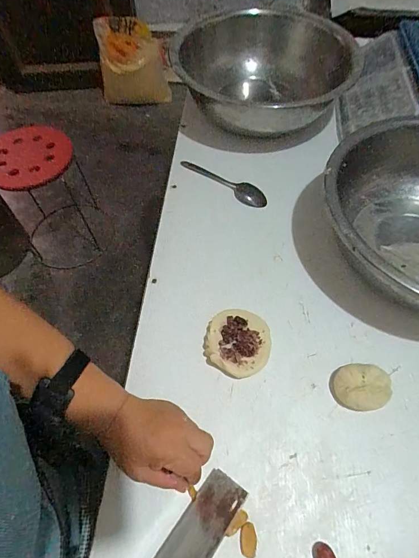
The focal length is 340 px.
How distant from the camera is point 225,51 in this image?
77.9cm

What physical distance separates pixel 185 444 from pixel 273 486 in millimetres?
116

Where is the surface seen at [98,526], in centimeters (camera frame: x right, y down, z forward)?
(-11.8, 26.4, 36.2)

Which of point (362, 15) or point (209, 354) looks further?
point (362, 15)

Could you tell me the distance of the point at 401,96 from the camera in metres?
0.625

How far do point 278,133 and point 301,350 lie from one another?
41.5 centimetres

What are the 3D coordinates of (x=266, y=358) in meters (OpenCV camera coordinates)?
(0.075, 0.105, 0.444)

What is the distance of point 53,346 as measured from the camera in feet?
1.147

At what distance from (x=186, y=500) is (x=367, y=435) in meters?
0.224

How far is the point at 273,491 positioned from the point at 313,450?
0.066m

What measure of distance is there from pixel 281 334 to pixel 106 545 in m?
0.311

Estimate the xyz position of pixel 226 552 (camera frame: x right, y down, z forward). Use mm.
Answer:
(18, 279, 346)

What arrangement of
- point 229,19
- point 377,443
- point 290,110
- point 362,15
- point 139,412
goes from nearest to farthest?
point 139,412
point 377,443
point 290,110
point 229,19
point 362,15

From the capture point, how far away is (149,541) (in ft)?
1.176

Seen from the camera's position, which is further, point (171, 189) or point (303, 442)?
point (171, 189)

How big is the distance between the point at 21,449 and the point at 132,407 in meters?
0.109

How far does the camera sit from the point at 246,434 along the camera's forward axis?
0.405m

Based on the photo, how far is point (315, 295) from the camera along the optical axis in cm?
49.6

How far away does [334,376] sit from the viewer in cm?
43.0

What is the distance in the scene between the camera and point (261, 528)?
14.02 inches

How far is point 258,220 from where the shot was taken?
568 mm

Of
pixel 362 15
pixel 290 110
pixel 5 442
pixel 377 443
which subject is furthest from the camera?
pixel 362 15

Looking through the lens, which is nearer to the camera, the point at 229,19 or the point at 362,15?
the point at 229,19
